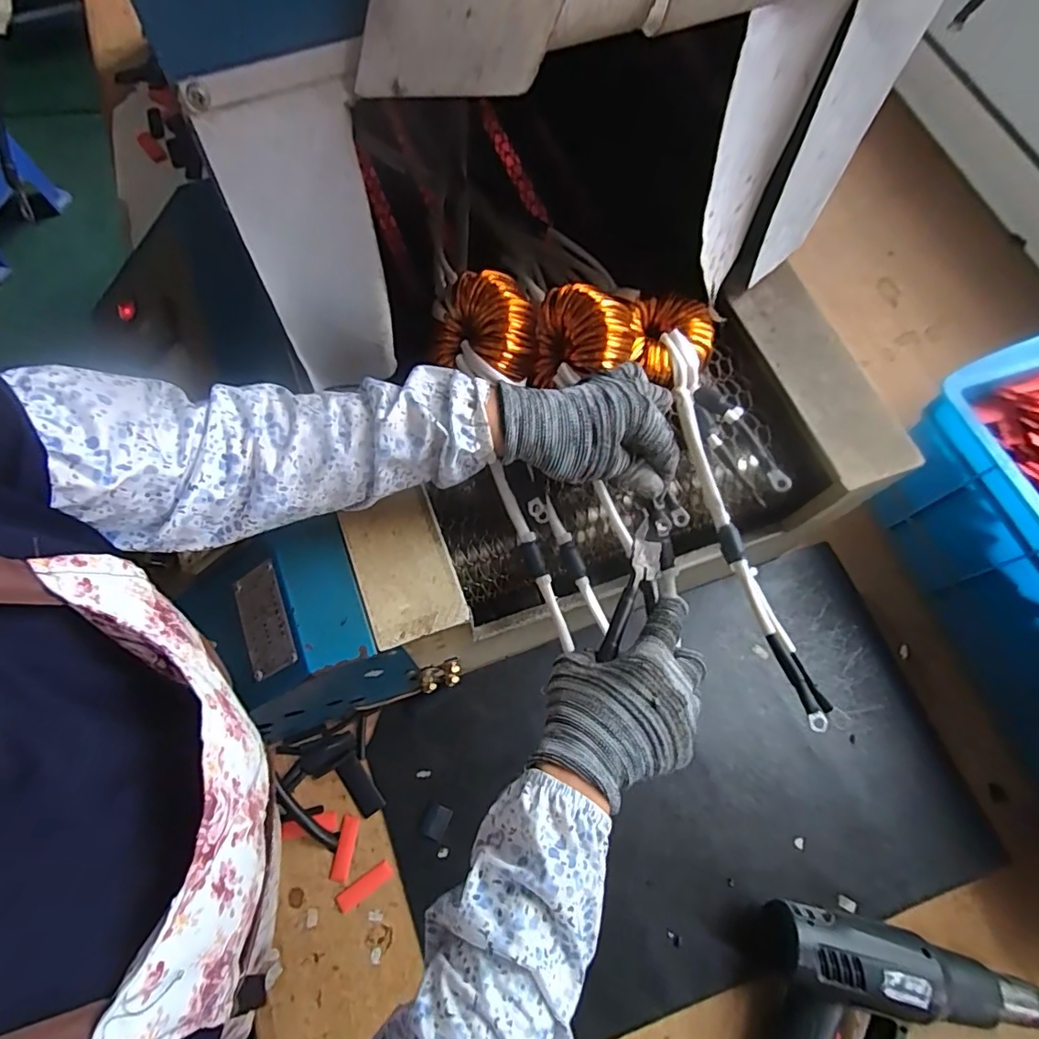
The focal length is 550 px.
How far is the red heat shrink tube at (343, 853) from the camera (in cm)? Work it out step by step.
Endpoints: (352, 814), (337, 883)
Actual size: about 7.2 cm
Size in pixels = sqrt((352 - 337)^2 + (883 - 814)^2) = 71 px
Distance = focal length * actual size / size in pixels = 550 * 7.2 / 71 = 55.8 cm
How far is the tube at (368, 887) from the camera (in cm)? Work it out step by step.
Endpoints: (337, 908), (391, 864)
Actual size: about 7.0 cm
Size in pixels = sqrt((391 - 337)^2 + (908 - 864)^2) = 70 px
Distance = focal length * actual size / size in pixels = 550 * 7.0 / 70 = 55.0 cm
